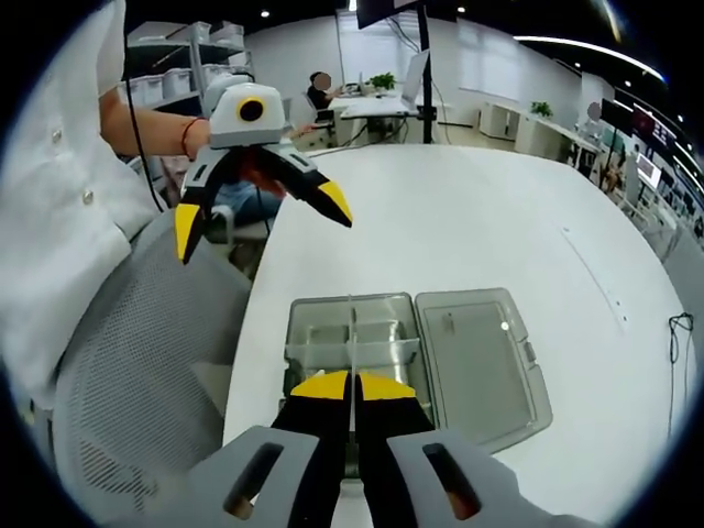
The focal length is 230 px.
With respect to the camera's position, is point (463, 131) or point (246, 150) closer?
point (246, 150)

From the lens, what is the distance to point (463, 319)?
0.209 m

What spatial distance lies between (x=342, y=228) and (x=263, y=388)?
26.2 cm

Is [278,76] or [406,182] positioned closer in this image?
[406,182]

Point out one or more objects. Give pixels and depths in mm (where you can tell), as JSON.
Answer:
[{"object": "grey mesh chair", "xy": [144, 364]}, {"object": "box", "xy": [292, 331], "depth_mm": 198}]

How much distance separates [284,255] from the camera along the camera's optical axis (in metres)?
0.336

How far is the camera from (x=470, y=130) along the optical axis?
3.640 metres

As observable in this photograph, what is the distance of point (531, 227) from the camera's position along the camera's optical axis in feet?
1.115

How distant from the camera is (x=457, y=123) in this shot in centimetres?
373.5

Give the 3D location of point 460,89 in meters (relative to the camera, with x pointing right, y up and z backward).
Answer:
(2.113, 3.533, -3.186)

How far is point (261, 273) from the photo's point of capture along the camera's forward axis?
315 mm

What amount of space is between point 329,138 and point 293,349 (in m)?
3.704

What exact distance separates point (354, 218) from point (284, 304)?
19.1 cm

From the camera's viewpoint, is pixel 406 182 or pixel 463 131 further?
pixel 463 131

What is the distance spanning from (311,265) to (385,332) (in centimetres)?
14.1

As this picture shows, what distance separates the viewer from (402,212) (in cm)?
38.7

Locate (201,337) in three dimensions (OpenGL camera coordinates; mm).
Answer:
(-171, -77, -217)

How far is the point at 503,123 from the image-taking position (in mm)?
3064
